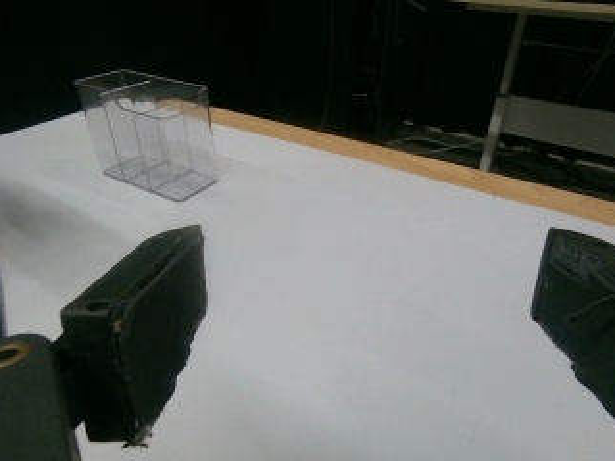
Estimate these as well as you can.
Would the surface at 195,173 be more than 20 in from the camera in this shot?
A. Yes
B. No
B.
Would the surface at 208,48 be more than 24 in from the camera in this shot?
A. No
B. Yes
B.
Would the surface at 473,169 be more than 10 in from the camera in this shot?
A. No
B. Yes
B.
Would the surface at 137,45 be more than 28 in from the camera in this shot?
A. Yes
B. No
A.
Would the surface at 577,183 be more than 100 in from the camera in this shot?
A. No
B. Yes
A.
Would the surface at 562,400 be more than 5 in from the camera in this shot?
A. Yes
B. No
A.
